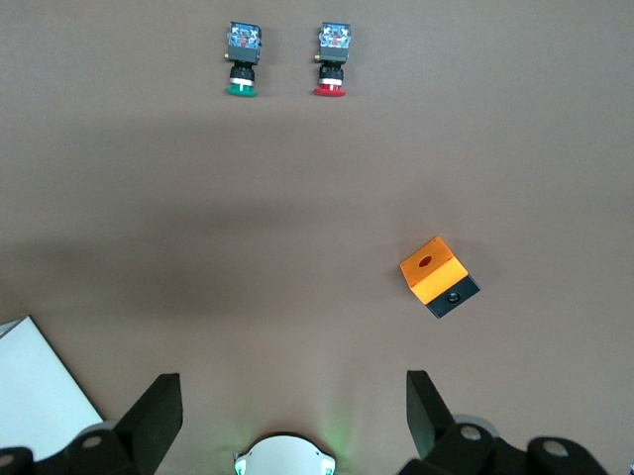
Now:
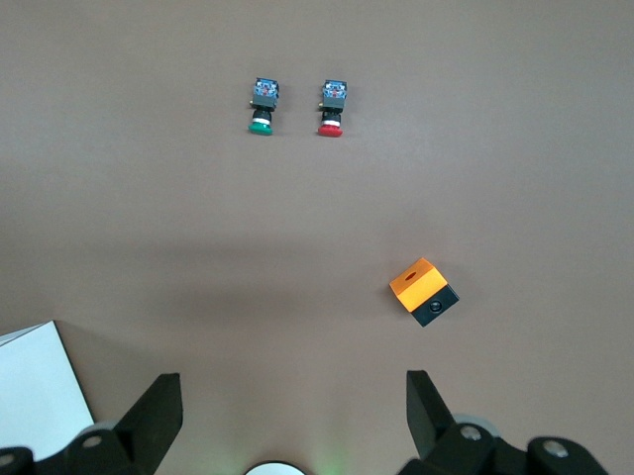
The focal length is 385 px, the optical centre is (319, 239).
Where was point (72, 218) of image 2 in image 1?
[26, 205]
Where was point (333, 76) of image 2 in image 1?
[332, 15]
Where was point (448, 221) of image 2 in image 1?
[470, 194]
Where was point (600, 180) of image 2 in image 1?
out of view
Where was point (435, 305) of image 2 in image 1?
[453, 296]
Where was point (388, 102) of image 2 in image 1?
[404, 48]
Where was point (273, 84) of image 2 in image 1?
[254, 30]
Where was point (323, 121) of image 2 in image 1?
[321, 79]
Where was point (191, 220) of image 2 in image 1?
[168, 203]
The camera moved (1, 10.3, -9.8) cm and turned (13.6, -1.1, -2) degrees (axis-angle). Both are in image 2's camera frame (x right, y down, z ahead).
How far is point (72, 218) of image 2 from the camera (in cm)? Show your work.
Same point in image 1: (26, 205)
Lens distortion: small
Corrected for the turn = (26, 205) rotated by (-13.6, 1.1, 2) degrees = (36, 287)
Shift in y = 287 − 218 = 69 px
Pixels from centre = 287 − 239 = 48 px
Depth = (focal length × move down − pixels from centre × move ahead) ÷ shift = (385 × 10.3 − 48 × (-9.8)) ÷ 69 = (3965.5 − (-470.4)) ÷ 69 = 4435.9 ÷ 69 = 64.3 cm
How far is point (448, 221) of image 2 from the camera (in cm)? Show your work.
Same point in image 1: (470, 194)
Lens distortion: small
Corrected for the turn = (470, 194) rotated by (-13.6, 1.1, 2) degrees = (479, 291)
Shift in y = 291 − 221 = 70 px
Pixels from centre = 291 − 239 = 52 px
Depth = (focal length × move down − pixels from centre × move ahead) ÷ shift = (385 × 10.3 − 52 × (-9.8)) ÷ 70 = (3965.5 − (-509.6)) ÷ 70 = 4475.1 ÷ 70 = 63.9 cm
